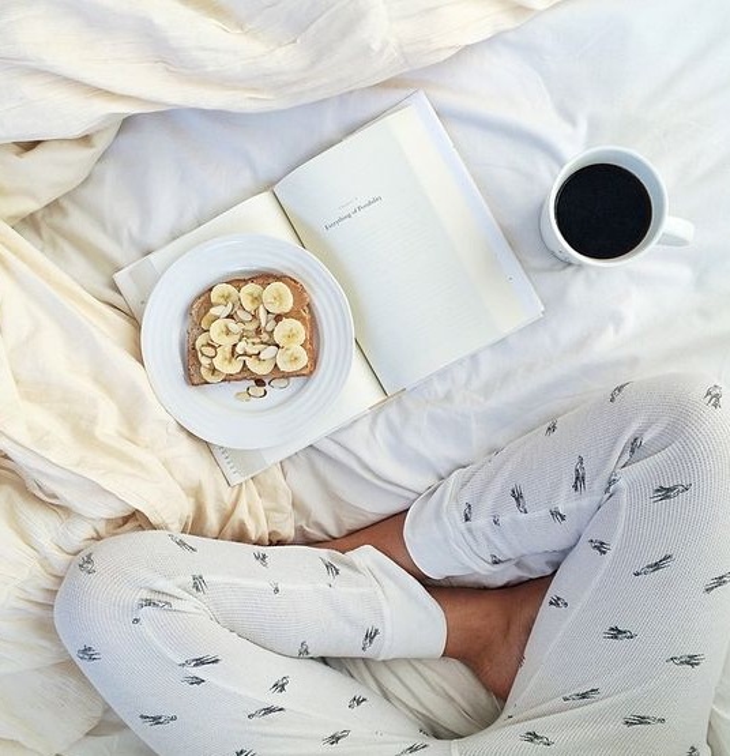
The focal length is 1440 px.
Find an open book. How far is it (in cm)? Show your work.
Location: (380, 260)
Opposite edges: (139, 318), (486, 207)
Size in pixels = √((486 − 139)² + (318 − 207)²) = 364 px
Physical size ≈ 31.2 cm
Depth = focal length × physical size ÷ size in pixels = 1440 × 31.2 ÷ 364 = 123.4 cm
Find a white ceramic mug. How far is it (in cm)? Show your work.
Location: (655, 195)
Opposite edges: (542, 209), (693, 226)
Size in pixels = √((693 − 542)² + (226 − 209)²) = 152 px
Physical size ≈ 12.1 cm
Depth = focal length × physical size ÷ size in pixels = 1440 × 12.1 ÷ 152 = 114.6 cm
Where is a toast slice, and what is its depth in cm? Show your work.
Location: (251, 331)
Opposite edges: (187, 346), (311, 316)
Size in pixels = √((311 − 187)² + (346 − 316)²) = 128 px
Physical size ≈ 10.5 cm
Depth = focal length × physical size ÷ size in pixels = 1440 × 10.5 ÷ 128 = 118.1 cm
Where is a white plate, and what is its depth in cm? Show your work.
Location: (221, 398)
Opposite edges: (229, 237), (259, 447)
Size in pixels = √((259 − 229)² + (447 − 237)²) = 212 px
Physical size ≈ 17.8 cm
Depth = focal length × physical size ÷ size in pixels = 1440 × 17.8 ÷ 212 = 120.9 cm
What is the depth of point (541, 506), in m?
1.20
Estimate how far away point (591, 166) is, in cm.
116.7
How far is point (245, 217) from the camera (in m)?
1.23
